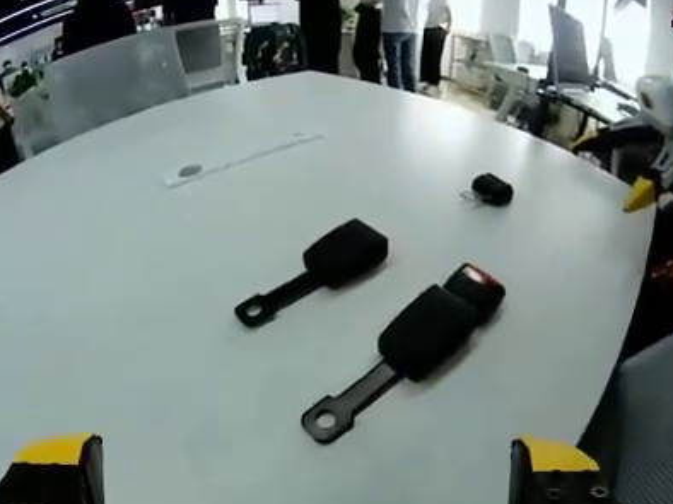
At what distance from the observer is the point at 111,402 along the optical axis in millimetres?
230

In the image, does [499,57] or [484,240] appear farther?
[499,57]

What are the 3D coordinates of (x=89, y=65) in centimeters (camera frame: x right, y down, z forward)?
(-70.6, -56.3, 77.8)

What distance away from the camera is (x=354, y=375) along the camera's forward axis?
26.4 cm

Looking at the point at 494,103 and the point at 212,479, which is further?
the point at 494,103

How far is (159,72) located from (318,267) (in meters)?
0.982

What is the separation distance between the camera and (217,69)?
1686 mm

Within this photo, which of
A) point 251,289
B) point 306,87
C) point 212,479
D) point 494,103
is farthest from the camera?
point 494,103

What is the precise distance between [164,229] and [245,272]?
140 millimetres

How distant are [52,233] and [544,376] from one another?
2.043 feet

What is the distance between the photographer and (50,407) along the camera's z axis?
214 mm

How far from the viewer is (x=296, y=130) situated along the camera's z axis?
0.649 meters

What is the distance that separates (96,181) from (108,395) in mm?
445

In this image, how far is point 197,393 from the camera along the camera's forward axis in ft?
0.805

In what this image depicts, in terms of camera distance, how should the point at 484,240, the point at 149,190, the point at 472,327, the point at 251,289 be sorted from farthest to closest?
the point at 149,190 → the point at 484,240 → the point at 251,289 → the point at 472,327

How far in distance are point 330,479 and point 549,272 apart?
31.1 cm

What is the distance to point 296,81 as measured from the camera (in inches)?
39.16

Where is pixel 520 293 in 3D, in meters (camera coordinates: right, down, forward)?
(0.186, 0.039, 0.331)

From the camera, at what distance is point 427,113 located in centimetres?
75.3

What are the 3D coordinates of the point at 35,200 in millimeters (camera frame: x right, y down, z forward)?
(-551, -103, 493)

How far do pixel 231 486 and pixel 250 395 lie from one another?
0.236 feet

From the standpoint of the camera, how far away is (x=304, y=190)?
47.4cm

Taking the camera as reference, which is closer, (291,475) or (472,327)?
(291,475)
